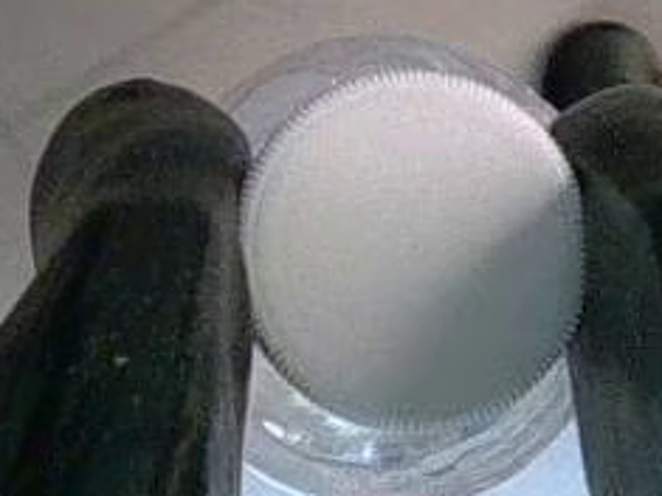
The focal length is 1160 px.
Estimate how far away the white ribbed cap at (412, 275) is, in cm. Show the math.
True span ≈ 2.6 cm
Opposite edges: (412, 71), (412, 424)
Span in pixels = 424 − 71 = 353 px
Depth = focal length × true span ÷ span in pixels = 1160 × 2.6 ÷ 353 = 8.5 cm
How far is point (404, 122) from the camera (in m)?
0.089
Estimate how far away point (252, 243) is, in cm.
8.6
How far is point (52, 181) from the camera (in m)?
0.093
